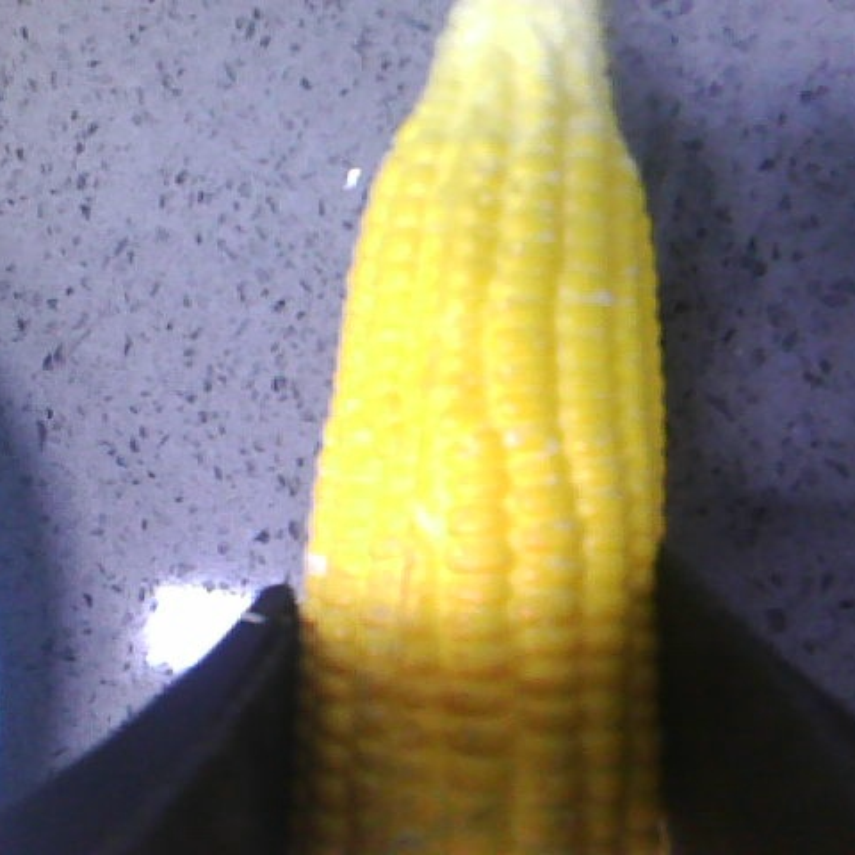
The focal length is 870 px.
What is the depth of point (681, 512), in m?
0.137
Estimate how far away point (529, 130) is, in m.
0.109
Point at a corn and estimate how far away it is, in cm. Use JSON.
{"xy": [478, 716], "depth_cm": 9.0}
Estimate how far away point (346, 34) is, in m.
0.152
